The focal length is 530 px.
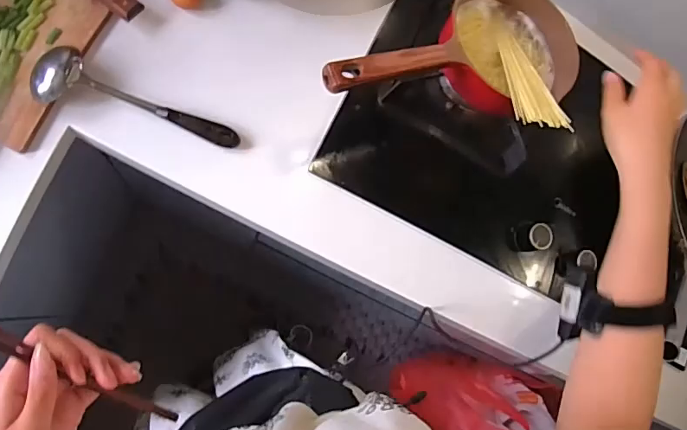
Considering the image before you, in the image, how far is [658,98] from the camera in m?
0.406

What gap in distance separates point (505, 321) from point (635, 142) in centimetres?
39.9

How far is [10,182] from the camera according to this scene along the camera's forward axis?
604 millimetres

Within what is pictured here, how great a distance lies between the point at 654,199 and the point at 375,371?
4.008 ft

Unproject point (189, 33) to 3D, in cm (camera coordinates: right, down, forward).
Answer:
(-21.9, -26.1, 70.7)

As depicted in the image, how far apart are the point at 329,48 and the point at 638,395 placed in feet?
1.965

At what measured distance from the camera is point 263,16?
0.715m

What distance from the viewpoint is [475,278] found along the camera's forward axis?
728 mm

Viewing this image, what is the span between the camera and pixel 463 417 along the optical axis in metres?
1.219

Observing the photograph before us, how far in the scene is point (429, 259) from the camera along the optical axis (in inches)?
28.32

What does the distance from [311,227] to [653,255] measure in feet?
1.417

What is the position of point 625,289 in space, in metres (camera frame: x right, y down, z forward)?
(0.231, 0.060, 0.388)

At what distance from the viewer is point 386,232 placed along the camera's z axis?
715mm

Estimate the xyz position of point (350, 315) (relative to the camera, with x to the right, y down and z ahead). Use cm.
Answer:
(2.2, 28.8, 150.0)

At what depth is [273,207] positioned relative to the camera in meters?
0.692

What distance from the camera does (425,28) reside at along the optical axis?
29.93 inches
